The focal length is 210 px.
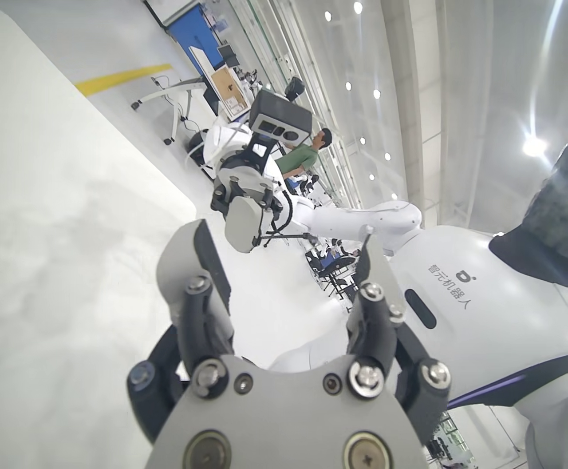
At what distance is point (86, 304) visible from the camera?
0.272 meters

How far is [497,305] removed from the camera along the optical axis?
0.274 m

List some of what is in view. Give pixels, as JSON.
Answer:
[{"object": "black strap", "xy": [285, 237]}]

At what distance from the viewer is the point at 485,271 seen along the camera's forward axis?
1.004 feet

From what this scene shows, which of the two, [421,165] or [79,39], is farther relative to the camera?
[421,165]

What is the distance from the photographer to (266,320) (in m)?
2.239

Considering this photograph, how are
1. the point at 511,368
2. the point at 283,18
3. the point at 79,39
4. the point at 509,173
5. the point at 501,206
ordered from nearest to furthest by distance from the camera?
the point at 511,368 → the point at 79,39 → the point at 509,173 → the point at 501,206 → the point at 283,18

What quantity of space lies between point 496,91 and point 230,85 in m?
3.595

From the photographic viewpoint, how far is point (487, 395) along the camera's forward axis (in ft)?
0.872

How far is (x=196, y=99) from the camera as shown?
3.652 meters

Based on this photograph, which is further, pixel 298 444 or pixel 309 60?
pixel 309 60

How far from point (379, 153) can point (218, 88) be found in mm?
4932

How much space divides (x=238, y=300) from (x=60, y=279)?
182.6 centimetres

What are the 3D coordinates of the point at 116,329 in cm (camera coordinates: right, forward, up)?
(-24.7, 29.1, -13.5)

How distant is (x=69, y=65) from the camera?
4.396 ft

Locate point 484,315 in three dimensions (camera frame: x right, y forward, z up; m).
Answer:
(0.269, 0.274, -0.110)

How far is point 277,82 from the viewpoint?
16.825 ft

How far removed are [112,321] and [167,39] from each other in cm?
609.4
